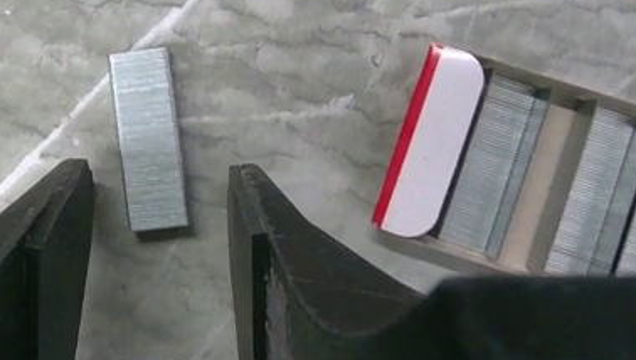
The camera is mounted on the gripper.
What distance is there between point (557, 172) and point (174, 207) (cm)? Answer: 7.7 cm
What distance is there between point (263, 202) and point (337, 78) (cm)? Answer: 4.7 cm
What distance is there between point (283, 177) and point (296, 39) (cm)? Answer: 2.9 cm
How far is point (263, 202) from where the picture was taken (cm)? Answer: 11.7 cm
